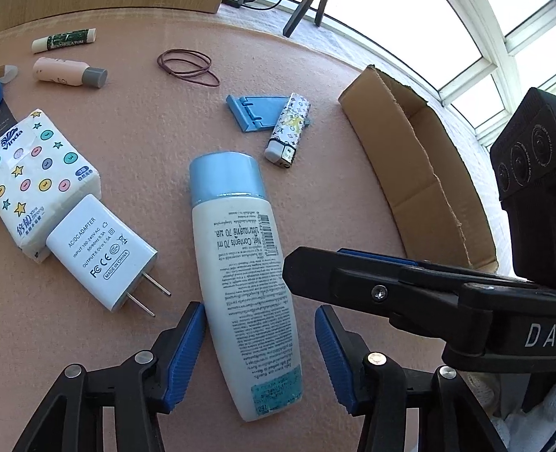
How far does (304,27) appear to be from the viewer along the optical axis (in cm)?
38.6

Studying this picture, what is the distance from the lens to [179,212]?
0.138 m

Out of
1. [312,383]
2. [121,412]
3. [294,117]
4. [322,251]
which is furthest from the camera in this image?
[294,117]

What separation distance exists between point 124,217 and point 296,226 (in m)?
0.110

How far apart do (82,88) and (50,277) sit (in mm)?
145

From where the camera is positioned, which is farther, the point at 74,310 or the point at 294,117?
the point at 294,117

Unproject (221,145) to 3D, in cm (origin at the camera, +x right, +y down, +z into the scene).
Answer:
(-3.9, -5.8, 17.0)

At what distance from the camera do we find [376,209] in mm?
230

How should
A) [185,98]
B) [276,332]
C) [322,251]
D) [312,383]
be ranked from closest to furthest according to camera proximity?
[322,251] < [276,332] < [312,383] < [185,98]

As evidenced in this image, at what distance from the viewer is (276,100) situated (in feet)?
0.701

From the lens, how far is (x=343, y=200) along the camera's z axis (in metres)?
0.209

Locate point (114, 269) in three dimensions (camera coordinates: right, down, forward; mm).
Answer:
(-69, 18, 90)

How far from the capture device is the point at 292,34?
334 millimetres

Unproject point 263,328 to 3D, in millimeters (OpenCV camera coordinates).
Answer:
(-6, 47, 111)

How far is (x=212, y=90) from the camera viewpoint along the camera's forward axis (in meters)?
0.189

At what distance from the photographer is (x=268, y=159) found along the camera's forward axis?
183 mm

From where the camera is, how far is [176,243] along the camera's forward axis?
13.0 cm

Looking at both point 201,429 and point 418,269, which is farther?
point 201,429

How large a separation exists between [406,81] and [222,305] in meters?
0.800

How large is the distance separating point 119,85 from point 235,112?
0.098 metres

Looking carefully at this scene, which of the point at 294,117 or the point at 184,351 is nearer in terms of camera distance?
the point at 184,351

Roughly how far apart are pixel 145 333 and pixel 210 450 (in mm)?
74

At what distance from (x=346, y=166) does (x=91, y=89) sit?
231mm
